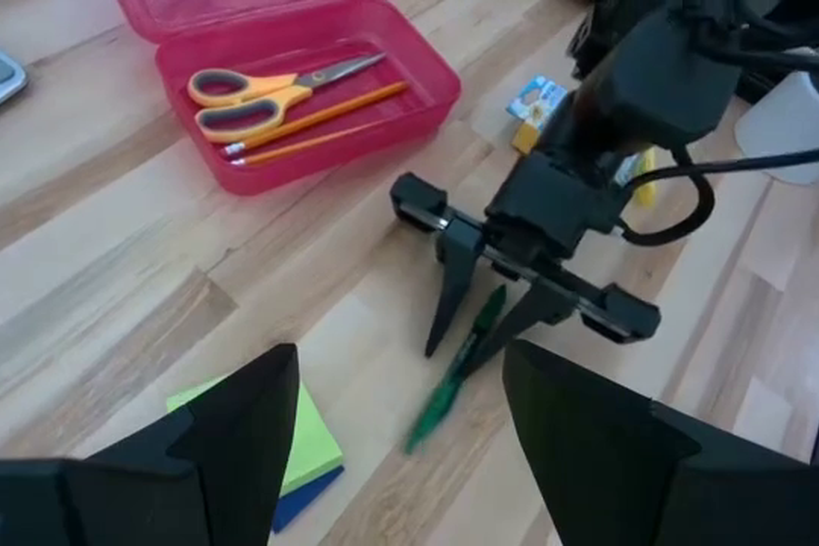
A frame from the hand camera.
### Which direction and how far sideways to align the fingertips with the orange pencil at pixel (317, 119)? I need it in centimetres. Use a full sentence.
Measured sideways from the fingers, the position of the orange pencil at pixel (317, 119) is 4.1 cm left.

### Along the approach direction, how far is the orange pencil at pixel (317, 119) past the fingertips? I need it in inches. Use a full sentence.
To be level with the orange pencil at pixel (317, 119), the gripper must still advance 12.9 in.

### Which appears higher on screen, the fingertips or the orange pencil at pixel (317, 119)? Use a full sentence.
In the image, the orange pencil at pixel (317, 119) appears higher than the fingertips.

